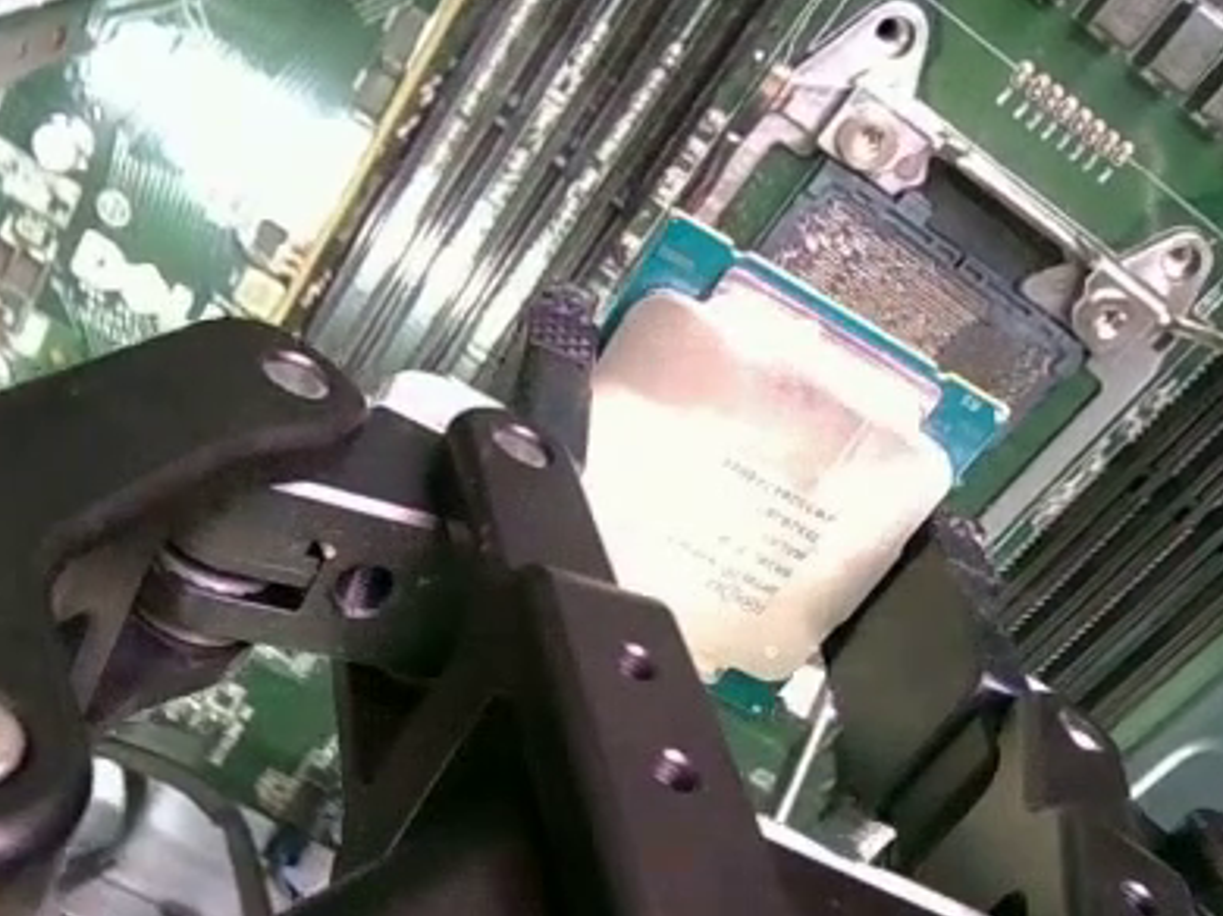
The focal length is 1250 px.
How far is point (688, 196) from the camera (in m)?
0.186
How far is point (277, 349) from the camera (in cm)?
10.5
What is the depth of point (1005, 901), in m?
0.098
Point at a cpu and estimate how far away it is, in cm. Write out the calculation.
Pixel: (751, 490)
Edges: (594, 371), (891, 564)
Size in the image = sqrt((891 - 594)^2 + (564 - 371)^2) = 354 px
Physical size: about 4.2 cm
Depth = focal length * physical size / size in the image = 1250 * 4.2 / 354 = 14.8 cm
